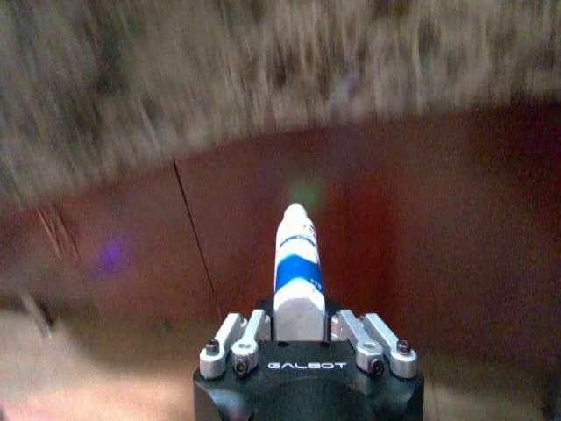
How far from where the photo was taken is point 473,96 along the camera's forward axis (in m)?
0.331

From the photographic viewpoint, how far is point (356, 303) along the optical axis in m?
0.562

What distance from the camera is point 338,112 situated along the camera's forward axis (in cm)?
38.0
